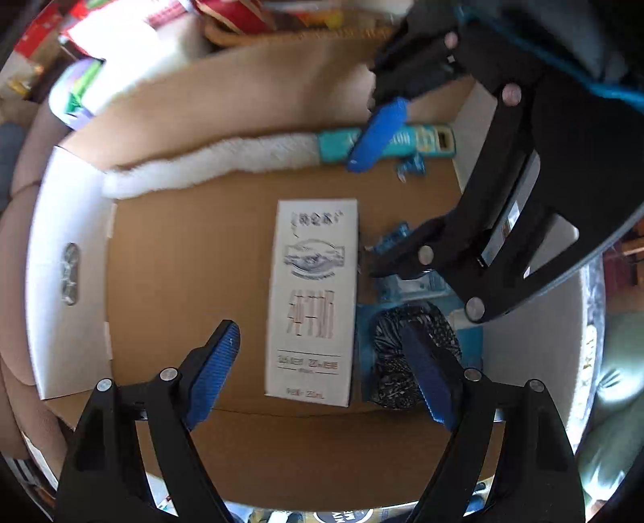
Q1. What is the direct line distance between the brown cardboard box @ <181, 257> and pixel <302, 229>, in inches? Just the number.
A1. 4.9

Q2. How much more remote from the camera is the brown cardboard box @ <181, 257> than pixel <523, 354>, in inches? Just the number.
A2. 3.3

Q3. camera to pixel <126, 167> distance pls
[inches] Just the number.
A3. 7.7

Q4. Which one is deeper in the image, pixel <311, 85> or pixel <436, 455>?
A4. pixel <311, 85>

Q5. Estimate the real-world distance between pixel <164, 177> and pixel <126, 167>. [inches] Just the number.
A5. 3.0

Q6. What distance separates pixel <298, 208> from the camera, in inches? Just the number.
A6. 6.0

